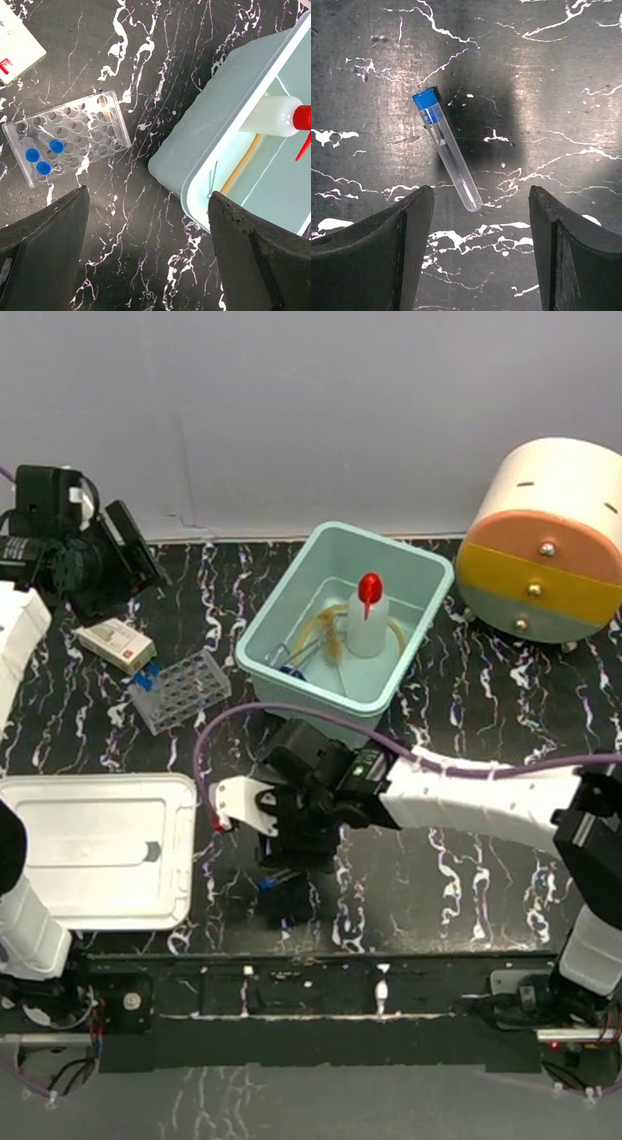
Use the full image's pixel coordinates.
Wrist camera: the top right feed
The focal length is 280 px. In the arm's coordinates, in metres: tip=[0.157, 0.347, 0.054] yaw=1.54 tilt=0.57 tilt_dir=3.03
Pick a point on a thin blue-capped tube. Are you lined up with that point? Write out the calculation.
Thin blue-capped tube: at (446, 157)
Spot straight below the gripper: (478, 166)
Gap right in the picture ≈ -0.020 m
Gap up in the picture ≈ 0.008 m
Picture right, in the arm's axes = (cos(yaw), sin(yaw)) = (cos(1.54), sin(1.54)) = (0.031, 1.000)
Picture up, in the arm's axes = (-sin(yaw), cos(yaw)) = (-1.000, 0.031)
Move = gap right × picture right + gap up × picture up = -0.020 × (0.031, 1.000) + 0.008 × (-1.000, 0.031) = (-0.009, -0.020) m
New position = tip + move = (0.157, 0.347) + (-0.009, -0.020) = (0.148, 0.327) m
Distance to move = √((-0.009)² + (-0.020)²) = 0.022 m
Lined up (within 0.02 m)? 0.022 ≥ 0.02, so no
